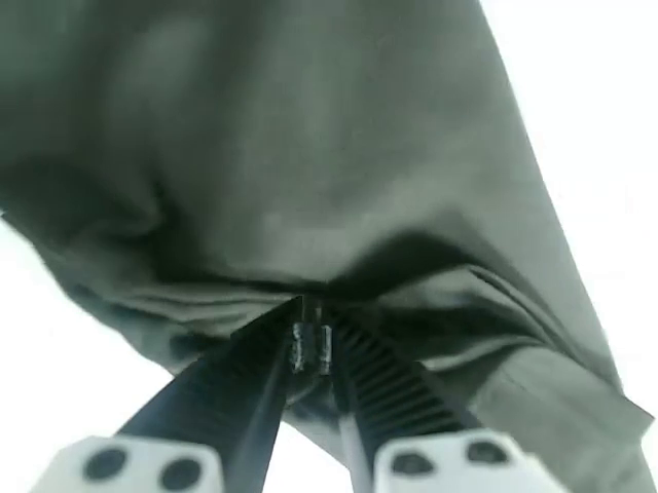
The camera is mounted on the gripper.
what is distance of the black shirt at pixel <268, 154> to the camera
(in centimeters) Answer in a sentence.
The distance from the camera to the black shirt at pixel <268, 154> is 13.7 centimeters.
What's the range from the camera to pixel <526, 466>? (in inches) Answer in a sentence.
Relative to the camera, pixel <526, 466> sits at a depth of 2.9 inches.
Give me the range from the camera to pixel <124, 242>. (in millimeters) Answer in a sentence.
Looking through the camera, pixel <124, 242> is about 141 millimeters away.
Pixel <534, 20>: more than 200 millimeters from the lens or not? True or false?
False
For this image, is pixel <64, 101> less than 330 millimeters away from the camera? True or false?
True
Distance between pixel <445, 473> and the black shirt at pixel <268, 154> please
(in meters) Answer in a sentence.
The distance from pixel <445, 473> to the black shirt at pixel <268, 154> is 0.098 meters.
